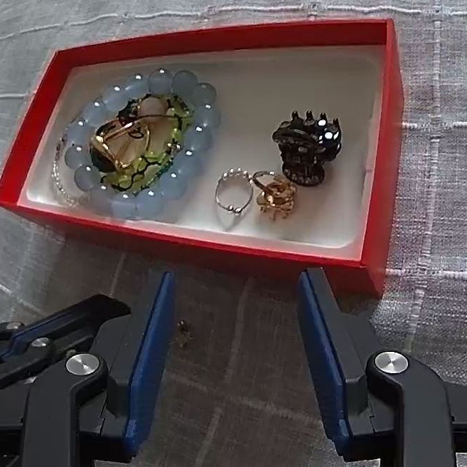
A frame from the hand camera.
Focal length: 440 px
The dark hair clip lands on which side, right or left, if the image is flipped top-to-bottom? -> Right
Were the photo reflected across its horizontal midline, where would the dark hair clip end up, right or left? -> Right
